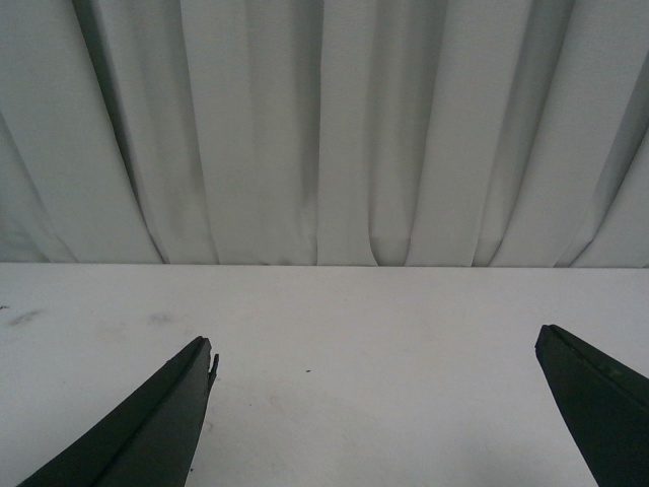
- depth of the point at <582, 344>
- 87 millimetres
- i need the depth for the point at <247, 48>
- 418 millimetres
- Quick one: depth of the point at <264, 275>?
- 588 millimetres
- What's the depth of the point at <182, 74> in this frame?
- 449 millimetres
